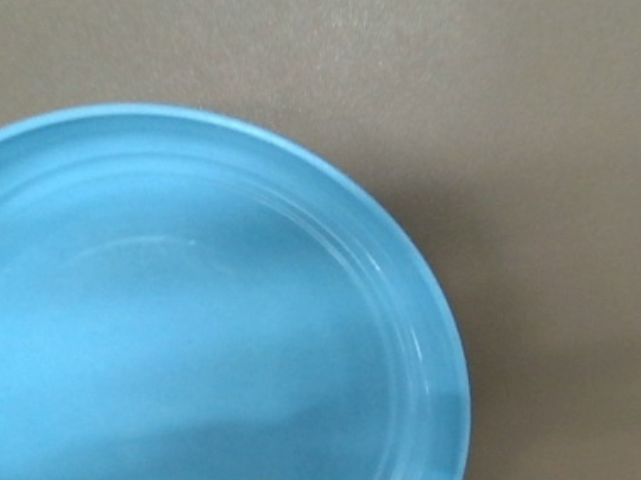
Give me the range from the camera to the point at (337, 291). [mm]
Maybe 208 millimeters.
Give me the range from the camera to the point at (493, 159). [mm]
Maybe 213 millimeters.
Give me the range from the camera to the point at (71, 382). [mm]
Maybe 210 millimeters.
